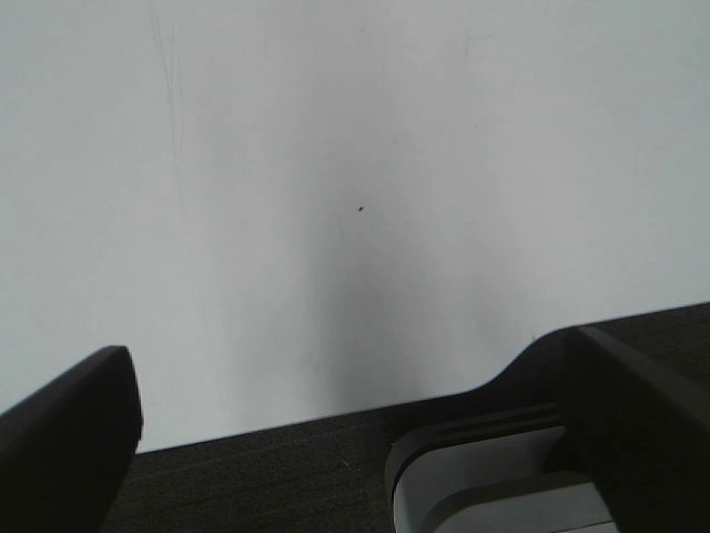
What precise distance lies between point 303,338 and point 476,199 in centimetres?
12.5

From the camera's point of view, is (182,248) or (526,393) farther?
(526,393)

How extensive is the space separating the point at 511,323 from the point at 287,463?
2.660 ft

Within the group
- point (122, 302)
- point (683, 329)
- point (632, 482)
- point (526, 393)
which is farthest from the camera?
point (683, 329)

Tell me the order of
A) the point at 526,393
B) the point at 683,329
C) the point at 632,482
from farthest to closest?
the point at 683,329
the point at 526,393
the point at 632,482

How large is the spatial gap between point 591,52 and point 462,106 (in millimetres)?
84

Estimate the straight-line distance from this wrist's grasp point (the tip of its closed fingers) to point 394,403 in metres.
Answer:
0.19

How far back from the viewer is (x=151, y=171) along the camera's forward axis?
0.31 metres

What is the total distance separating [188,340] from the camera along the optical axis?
0.30m

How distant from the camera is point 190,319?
29.9 cm

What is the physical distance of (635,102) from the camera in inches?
12.68

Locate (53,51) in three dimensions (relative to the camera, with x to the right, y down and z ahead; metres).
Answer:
(-0.170, -0.108, 0.314)

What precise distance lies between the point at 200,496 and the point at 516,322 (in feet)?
2.90

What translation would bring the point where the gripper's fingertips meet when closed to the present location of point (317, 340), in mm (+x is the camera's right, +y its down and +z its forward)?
(-19, 22, 179)

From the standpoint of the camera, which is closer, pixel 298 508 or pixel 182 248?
pixel 182 248

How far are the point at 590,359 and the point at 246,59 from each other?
0.27 m

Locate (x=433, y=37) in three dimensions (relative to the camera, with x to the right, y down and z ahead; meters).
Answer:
(0.047, -0.120, 0.323)

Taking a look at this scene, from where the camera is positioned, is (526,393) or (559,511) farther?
(526,393)

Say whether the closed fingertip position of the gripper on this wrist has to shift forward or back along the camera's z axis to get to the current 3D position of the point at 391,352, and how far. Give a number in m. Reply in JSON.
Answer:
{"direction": "forward", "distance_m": 0.179}

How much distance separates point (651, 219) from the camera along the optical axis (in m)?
0.32

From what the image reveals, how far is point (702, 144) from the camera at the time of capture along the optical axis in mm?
321

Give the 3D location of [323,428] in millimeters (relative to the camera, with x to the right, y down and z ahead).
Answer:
(-54, 340, 1006)

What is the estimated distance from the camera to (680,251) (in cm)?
31.2

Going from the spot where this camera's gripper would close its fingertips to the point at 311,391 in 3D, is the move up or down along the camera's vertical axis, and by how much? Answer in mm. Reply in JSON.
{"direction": "down", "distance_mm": 49}

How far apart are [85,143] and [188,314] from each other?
11.2 centimetres

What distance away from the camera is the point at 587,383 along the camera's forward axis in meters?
0.11

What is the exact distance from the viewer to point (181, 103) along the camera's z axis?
313mm
